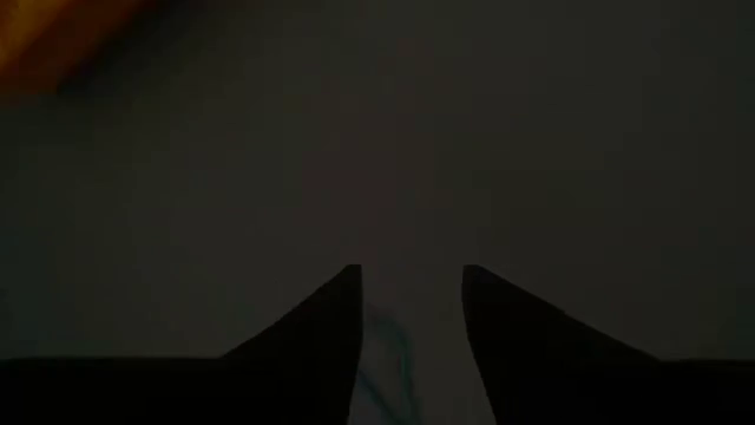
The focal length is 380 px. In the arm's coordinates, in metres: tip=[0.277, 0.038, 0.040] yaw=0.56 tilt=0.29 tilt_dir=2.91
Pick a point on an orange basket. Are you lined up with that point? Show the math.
Orange basket: at (53, 30)
Going straight down, the gripper lands at: (432, 243)
Error right in the image ≈ -0.127 m
Error up in the image ≈ 0.077 m
Image right, in the arm's axes = (cos(yaw), sin(yaw)) = (cos(0.56), sin(0.56)) = (0.847, 0.531)
Image up, in the arm's axes = (-sin(yaw), cos(yaw)) = (-0.531, 0.847)
Move = error right × image right + error up × image up = -0.127 × (0.847, 0.531) + 0.077 × (-0.531, 0.847) = (-0.148, -0.002) m
New position = tip + move = (0.277, 0.038) + (-0.148, -0.002) = (0.129, 0.036) m
Length of the move = √((-0.148)² + (-0.002)²) = 0.148 m
Lined up (within 0.02 m)? 0.148 ≥ 0.02, so no
